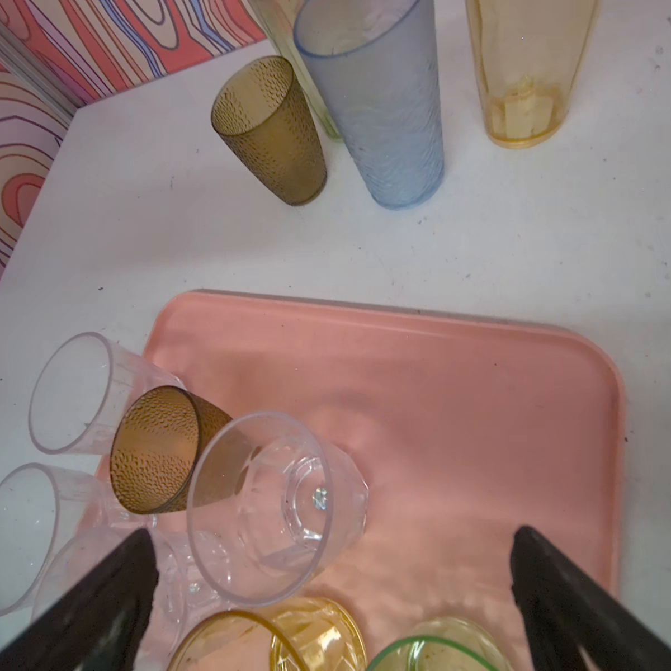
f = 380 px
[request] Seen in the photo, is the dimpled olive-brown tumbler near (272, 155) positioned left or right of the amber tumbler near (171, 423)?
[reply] right
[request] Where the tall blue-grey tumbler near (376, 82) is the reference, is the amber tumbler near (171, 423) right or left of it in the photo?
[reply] left
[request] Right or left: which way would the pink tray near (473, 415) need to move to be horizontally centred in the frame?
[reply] left
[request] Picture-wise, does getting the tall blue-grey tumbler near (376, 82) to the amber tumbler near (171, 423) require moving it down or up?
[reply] down
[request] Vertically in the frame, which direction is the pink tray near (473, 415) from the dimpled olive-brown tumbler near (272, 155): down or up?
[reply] down
